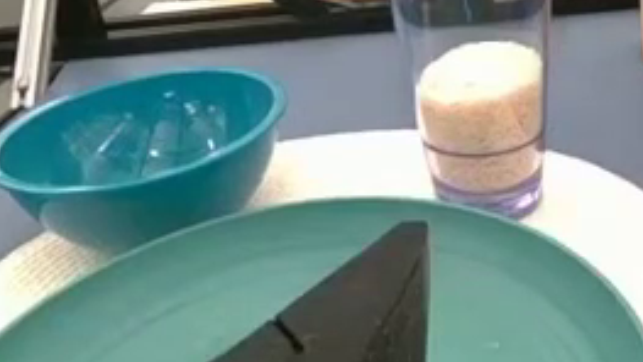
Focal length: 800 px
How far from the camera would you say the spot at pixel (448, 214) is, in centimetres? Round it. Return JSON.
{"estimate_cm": 36}
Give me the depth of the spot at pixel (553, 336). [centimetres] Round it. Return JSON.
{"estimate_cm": 30}
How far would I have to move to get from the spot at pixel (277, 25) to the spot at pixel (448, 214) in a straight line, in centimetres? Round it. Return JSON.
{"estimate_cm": 42}
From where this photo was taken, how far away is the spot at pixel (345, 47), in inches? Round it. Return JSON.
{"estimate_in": 27}
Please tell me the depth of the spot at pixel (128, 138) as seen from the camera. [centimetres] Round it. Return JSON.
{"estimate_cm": 49}
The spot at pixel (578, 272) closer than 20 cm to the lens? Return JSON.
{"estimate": false}
